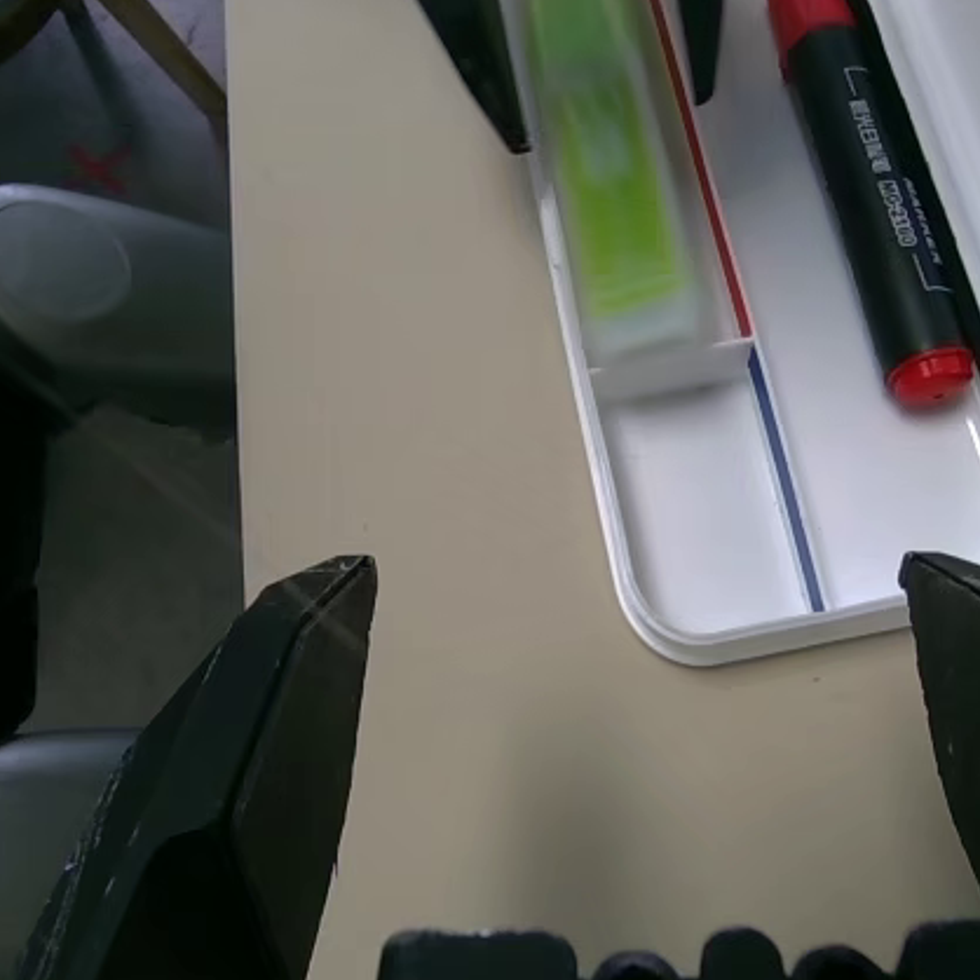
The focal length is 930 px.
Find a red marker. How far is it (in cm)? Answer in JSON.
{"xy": [896, 261], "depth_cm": 19.2}
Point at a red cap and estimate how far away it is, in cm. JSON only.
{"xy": [938, 373], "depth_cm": 18.5}
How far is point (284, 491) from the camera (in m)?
0.206
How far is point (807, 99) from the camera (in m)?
0.212
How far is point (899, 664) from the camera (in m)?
0.183
